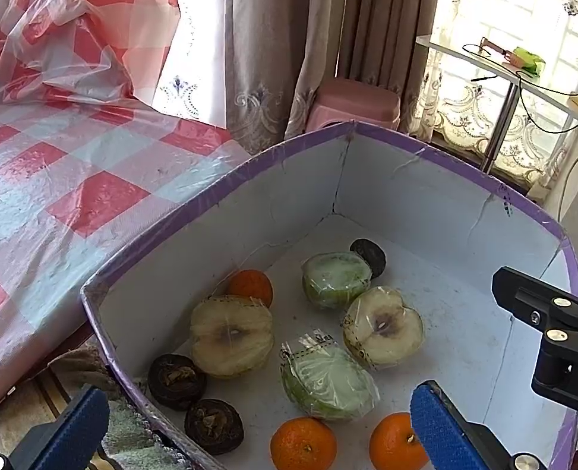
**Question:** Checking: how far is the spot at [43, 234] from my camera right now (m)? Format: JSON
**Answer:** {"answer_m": 0.188}

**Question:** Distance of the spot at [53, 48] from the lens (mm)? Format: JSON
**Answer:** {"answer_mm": 322}

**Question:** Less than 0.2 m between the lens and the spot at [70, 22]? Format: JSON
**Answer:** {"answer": false}

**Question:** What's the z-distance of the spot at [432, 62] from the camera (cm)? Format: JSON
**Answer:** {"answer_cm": 137.6}

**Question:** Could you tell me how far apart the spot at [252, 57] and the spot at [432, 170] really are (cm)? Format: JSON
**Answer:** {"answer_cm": 82.5}

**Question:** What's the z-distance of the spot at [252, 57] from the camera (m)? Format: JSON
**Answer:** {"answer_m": 0.980}

